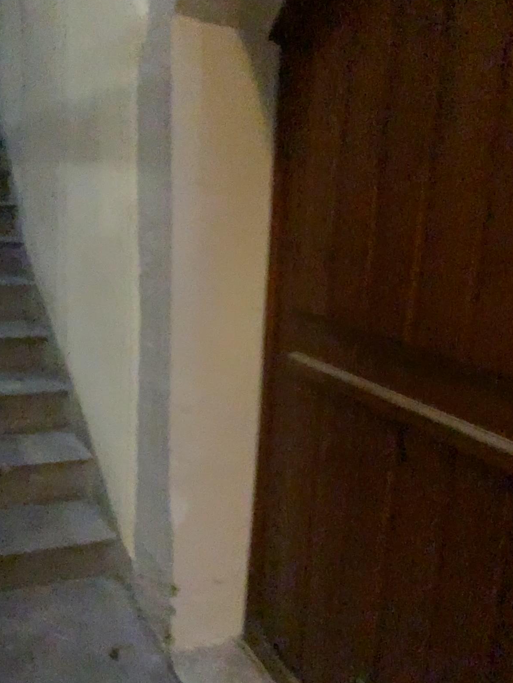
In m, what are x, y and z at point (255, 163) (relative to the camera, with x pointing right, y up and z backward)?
(0.00, 0.46, -1.78)

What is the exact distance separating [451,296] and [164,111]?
3.04 ft

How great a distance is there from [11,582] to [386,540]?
1.41 metres

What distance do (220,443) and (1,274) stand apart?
81.9 inches

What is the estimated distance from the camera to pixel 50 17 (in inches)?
110

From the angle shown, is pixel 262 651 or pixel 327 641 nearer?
pixel 327 641

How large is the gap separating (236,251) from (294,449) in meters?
0.53

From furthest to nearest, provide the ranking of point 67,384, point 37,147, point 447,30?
point 37,147 → point 67,384 → point 447,30

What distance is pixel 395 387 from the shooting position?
1.38m

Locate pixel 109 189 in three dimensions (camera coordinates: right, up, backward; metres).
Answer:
(-0.46, 0.47, -2.17)

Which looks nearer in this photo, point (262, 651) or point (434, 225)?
point (434, 225)

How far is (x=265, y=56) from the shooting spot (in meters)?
1.73

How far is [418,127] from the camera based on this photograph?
4.19ft

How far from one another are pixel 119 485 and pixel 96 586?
33 centimetres

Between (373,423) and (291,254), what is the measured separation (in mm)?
518

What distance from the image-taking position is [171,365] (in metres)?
1.82

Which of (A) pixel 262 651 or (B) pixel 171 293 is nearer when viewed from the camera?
(B) pixel 171 293

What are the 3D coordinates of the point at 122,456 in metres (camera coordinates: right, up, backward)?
(-0.44, -0.37, -2.27)

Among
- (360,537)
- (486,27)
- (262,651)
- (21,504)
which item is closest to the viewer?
(486,27)

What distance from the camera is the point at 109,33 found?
209 centimetres

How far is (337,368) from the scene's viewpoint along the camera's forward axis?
156 cm

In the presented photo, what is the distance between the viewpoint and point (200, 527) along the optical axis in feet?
6.30

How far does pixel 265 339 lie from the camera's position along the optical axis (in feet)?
6.07
